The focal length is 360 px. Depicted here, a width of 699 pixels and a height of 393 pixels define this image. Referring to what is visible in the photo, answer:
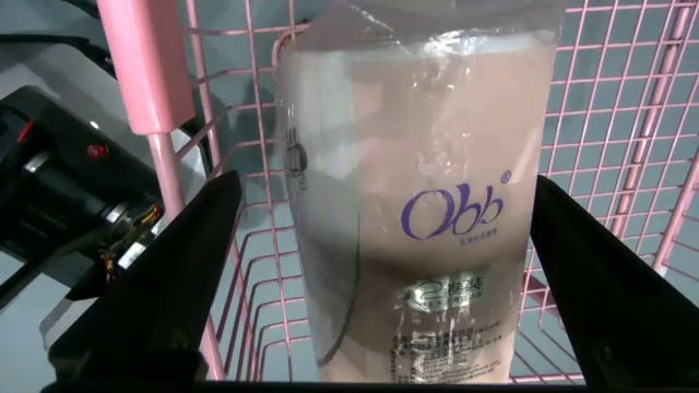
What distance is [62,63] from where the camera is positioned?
1.742ft

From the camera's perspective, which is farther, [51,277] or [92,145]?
[51,277]

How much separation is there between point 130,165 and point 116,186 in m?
0.05

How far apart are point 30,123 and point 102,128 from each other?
122mm

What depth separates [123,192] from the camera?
64.6cm

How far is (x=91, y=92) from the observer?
54.9cm

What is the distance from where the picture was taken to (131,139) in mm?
582

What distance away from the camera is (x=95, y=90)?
1.798 ft

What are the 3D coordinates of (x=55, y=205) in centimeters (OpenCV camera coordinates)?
(-53.5, 1.8, 64.8)

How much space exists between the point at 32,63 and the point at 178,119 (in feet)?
1.98

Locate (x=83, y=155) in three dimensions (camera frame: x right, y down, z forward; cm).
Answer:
(-43.8, -6.7, 58.8)

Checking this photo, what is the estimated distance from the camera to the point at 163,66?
0.369 feet

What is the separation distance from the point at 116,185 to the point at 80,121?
0.11 metres

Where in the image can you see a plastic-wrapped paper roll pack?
(425, 197)

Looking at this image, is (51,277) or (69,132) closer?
(69,132)

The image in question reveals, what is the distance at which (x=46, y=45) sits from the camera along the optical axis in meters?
0.52

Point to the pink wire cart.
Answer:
(143, 75)

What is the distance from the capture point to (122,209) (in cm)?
66.5

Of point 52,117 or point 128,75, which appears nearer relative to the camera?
point 128,75
